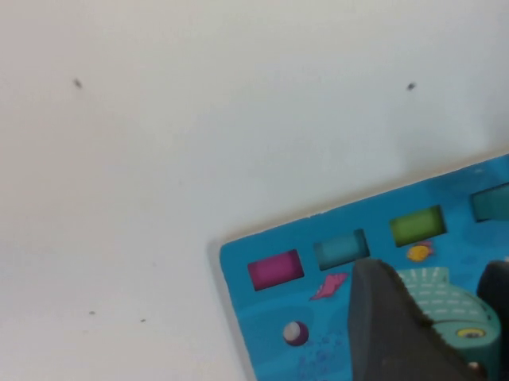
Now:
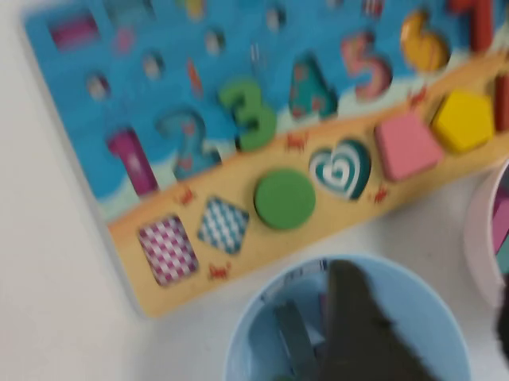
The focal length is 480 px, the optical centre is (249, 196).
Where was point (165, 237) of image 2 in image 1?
out of view
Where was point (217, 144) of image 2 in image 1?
out of view
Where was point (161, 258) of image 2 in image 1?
out of view
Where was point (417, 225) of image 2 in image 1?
out of view
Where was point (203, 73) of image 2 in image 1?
hidden
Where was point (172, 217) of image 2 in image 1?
out of view
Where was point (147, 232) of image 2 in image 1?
out of view
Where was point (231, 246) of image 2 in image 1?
out of view
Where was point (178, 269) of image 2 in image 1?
out of view
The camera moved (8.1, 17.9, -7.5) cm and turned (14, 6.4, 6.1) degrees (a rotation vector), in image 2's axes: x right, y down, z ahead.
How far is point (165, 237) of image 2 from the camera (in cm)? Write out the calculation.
In image 1: out of view, so can't triangulate
Depth ≈ 26.6 cm
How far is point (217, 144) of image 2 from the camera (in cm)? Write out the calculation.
In image 1: out of view, so can't triangulate
Depth ≈ 27.5 cm
